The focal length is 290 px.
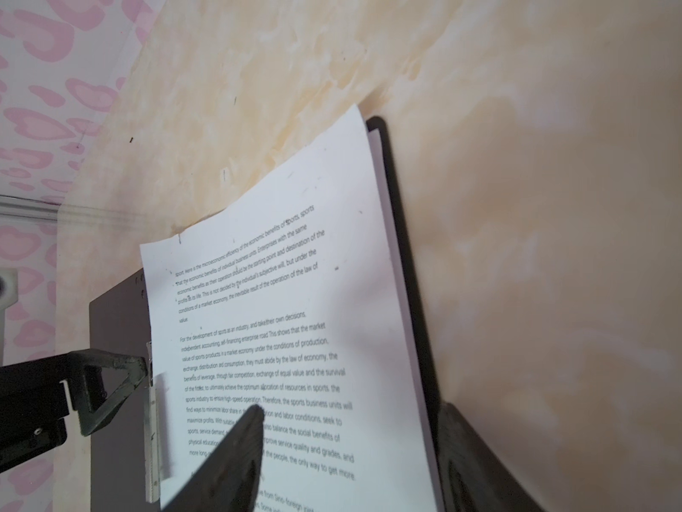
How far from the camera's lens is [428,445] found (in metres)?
0.10

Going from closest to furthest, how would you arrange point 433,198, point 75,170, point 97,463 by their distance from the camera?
point 433,198, point 97,463, point 75,170

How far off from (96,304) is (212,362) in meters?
0.31

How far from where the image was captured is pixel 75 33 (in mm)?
344

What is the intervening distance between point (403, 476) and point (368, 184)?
0.348 feet

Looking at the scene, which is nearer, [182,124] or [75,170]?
[182,124]

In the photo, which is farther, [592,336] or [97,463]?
[97,463]

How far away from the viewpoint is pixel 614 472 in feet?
0.24

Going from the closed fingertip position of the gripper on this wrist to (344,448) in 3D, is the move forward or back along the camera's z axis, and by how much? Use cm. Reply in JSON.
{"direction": "forward", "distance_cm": 2.8}

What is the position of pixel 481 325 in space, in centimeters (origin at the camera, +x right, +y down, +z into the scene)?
(4.7, 2.2, 9.4)

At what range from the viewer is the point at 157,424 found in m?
0.24

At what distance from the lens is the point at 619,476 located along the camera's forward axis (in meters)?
0.07

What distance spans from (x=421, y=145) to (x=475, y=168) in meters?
0.02

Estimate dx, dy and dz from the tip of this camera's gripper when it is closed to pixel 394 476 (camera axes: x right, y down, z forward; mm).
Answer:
(19, 27, 13)

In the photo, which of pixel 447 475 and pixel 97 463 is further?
pixel 97 463

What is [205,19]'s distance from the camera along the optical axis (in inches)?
9.35

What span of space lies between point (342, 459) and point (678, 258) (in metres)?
0.13

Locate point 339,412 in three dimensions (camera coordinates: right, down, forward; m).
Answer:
(-0.001, 0.064, 0.125)

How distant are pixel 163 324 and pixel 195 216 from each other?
0.306 ft

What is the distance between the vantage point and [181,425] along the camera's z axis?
8.51 inches

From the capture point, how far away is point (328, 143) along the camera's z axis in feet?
0.45

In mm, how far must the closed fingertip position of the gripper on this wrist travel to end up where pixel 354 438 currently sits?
33

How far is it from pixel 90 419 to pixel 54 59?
1.338 feet

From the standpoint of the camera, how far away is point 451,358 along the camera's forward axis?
0.10 m

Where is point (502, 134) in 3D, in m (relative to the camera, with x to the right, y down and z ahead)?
(0.054, -0.038, 0.094)

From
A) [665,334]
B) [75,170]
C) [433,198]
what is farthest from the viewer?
[75,170]

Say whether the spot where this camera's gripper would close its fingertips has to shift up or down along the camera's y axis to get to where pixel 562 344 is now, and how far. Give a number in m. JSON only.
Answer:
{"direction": "up", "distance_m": 0.027}
